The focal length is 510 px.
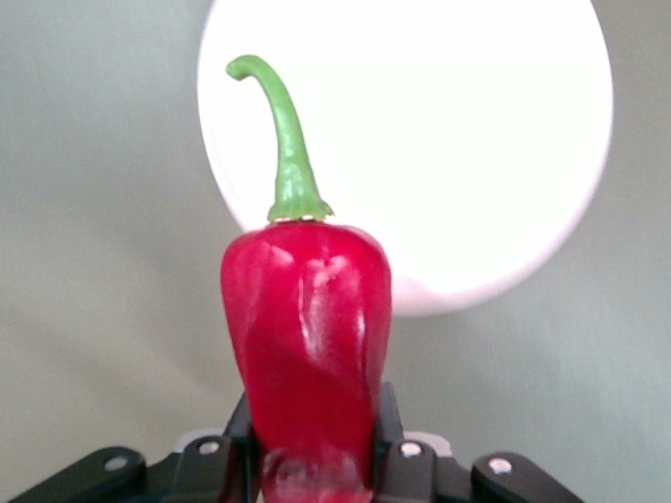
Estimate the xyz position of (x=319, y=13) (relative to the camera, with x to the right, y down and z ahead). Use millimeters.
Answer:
(-8, -117, 248)

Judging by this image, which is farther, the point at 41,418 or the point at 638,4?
the point at 41,418

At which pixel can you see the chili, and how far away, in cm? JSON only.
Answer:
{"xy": [309, 324], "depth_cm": 11.4}

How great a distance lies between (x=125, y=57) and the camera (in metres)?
0.266

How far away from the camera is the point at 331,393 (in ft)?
0.387

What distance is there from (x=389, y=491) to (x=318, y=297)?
41 mm

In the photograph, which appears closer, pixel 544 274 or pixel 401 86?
pixel 401 86

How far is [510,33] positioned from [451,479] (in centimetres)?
22.1

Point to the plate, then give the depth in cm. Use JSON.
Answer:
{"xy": [481, 113], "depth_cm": 25.7}

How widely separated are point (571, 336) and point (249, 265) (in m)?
0.229

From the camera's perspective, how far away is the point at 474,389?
0.286 m

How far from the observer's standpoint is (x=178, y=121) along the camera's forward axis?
270 millimetres

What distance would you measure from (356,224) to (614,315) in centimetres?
15.5

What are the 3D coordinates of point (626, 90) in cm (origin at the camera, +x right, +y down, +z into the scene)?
(15.6, -8.6, 26.6)

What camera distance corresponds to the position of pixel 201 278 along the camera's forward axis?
11.00 inches

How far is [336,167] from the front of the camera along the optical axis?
25.8cm

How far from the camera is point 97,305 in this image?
0.281m

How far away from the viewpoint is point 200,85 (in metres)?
0.243
